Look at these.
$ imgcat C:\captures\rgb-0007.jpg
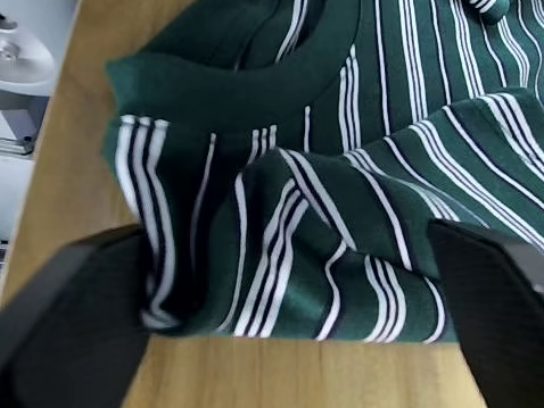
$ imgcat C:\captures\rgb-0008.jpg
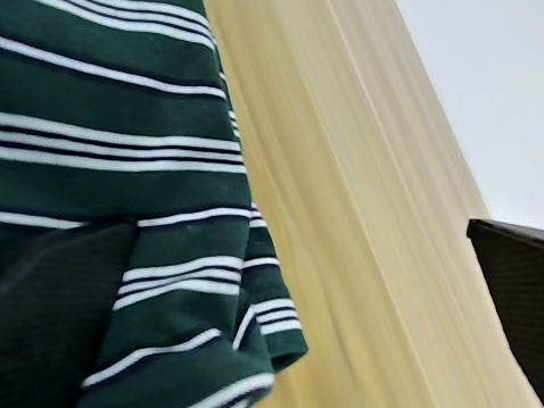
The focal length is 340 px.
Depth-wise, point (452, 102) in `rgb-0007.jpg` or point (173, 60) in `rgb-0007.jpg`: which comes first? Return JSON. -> {"answer": "point (173, 60) in `rgb-0007.jpg`"}
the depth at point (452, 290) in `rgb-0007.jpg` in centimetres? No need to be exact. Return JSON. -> {"answer_cm": 9}
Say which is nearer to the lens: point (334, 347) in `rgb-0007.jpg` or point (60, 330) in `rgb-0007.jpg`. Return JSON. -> {"answer": "point (60, 330) in `rgb-0007.jpg`"}
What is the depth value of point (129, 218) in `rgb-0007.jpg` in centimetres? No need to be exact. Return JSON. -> {"answer_cm": 10}
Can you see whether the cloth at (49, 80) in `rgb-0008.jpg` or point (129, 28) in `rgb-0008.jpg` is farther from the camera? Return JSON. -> {"answer": "point (129, 28) in `rgb-0008.jpg`"}
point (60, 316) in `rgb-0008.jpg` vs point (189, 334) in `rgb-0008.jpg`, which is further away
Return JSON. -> {"answer": "point (189, 334) in `rgb-0008.jpg`"}
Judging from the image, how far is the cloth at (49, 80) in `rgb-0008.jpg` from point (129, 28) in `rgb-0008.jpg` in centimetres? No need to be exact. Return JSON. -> {"answer_cm": 4}
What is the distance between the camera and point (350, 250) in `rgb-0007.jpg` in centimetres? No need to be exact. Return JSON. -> {"answer_cm": 12}
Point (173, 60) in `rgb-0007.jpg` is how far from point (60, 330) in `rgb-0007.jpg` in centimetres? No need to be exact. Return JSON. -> {"answer_cm": 9}
